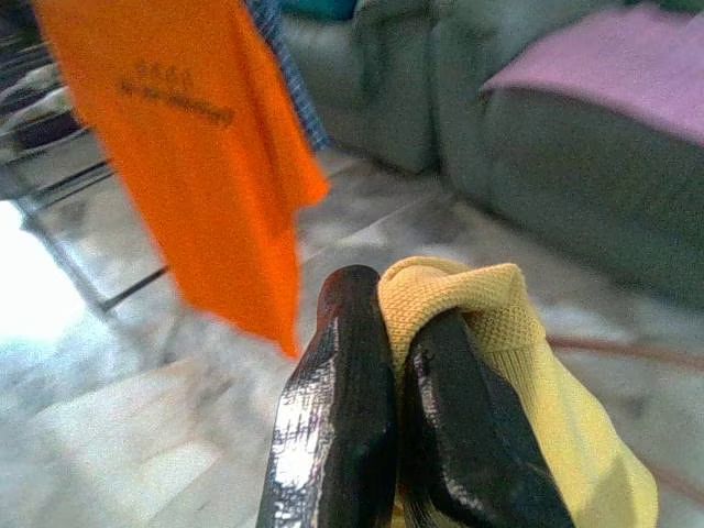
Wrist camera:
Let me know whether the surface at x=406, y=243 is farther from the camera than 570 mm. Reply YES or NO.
YES
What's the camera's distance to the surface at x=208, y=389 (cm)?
94.1
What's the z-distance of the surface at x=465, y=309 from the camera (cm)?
7.8
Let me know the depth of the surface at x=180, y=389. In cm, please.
94.8
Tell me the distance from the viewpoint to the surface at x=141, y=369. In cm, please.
99.5
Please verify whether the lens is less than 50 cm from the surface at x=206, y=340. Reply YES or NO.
NO
